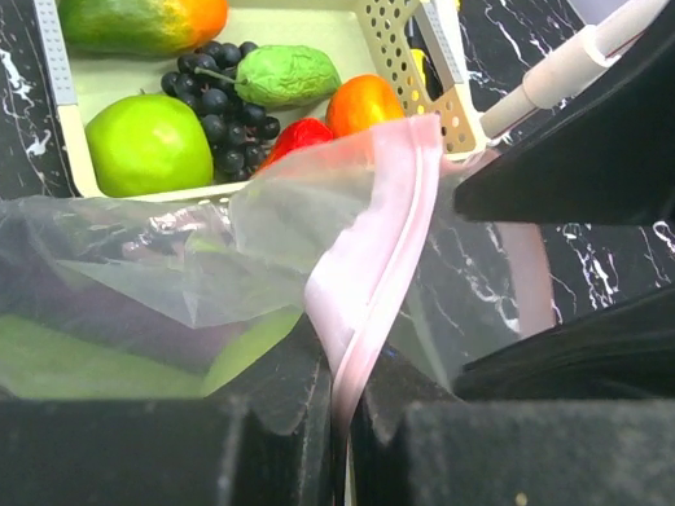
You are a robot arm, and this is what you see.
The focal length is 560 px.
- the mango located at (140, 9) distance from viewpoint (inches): 15.1
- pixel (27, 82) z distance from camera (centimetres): 38.9
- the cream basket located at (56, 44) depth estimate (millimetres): 319
